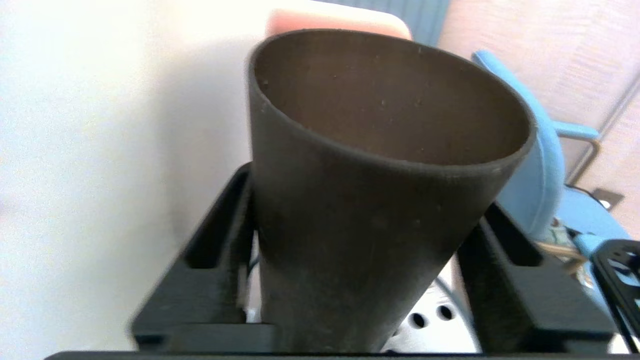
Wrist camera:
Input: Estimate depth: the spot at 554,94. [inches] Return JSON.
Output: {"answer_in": 37.4}
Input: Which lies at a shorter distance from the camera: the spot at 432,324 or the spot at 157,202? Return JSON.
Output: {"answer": "spot at 157,202"}
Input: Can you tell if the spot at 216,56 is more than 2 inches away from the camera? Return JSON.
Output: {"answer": true}
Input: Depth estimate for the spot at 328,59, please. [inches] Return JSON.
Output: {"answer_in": 4.1}
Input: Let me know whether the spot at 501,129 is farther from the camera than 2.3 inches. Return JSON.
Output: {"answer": true}
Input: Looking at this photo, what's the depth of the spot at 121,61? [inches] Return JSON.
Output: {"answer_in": 2.9}
